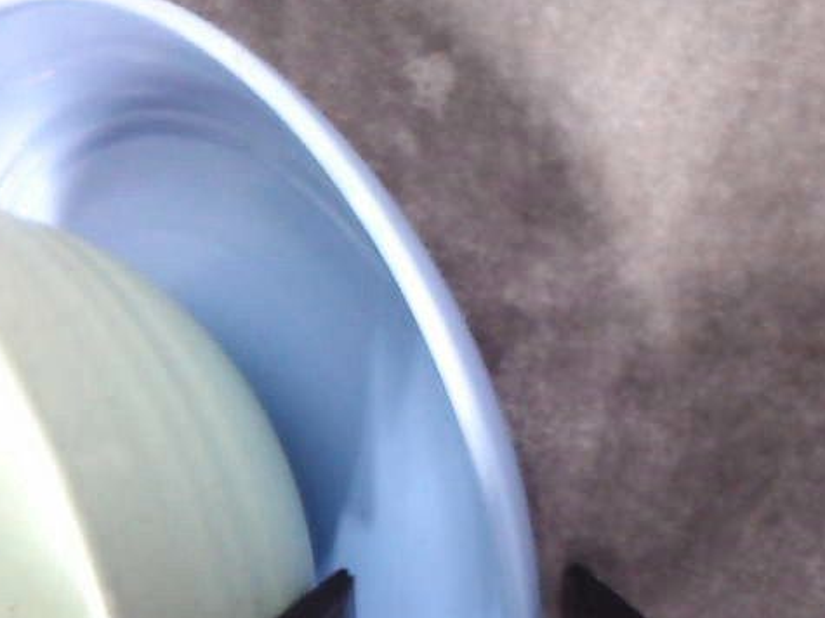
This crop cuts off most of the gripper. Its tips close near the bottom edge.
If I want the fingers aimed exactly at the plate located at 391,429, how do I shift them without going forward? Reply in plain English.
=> Shift it 1.2 cm left and 2.3 cm up.
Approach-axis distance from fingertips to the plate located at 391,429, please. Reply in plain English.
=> Still 1.4 cm.
